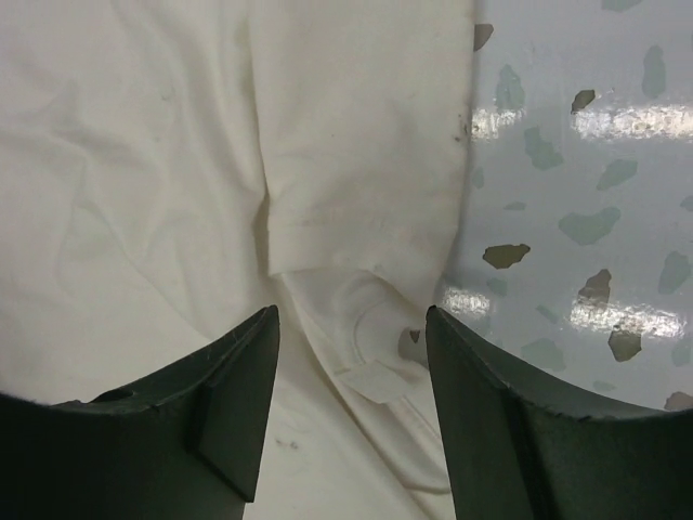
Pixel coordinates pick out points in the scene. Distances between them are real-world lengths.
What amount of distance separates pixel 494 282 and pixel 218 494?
0.476ft

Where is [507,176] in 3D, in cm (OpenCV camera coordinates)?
(6.4, -3.8, 17.9)

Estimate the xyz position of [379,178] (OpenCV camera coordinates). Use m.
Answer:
(0.011, -0.041, 0.199)

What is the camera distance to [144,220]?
0.846 ft

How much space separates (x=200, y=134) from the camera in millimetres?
228

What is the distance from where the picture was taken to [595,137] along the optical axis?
0.164 metres

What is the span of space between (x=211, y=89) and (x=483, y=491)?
0.710ft

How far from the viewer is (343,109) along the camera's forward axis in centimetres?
19.7

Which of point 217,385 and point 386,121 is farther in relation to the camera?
point 386,121

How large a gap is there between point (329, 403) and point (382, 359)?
0.045m

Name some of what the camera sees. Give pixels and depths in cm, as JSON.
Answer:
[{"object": "collar", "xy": [374, 325], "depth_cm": 20.4}]

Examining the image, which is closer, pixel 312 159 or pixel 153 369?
pixel 312 159

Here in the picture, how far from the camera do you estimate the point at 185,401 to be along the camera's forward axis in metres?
0.071

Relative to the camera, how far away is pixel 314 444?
0.835 feet

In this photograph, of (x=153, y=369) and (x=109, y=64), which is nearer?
(x=109, y=64)

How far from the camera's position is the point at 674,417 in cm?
3.9

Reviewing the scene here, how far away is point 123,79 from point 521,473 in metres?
0.270

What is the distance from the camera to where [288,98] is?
20.5cm
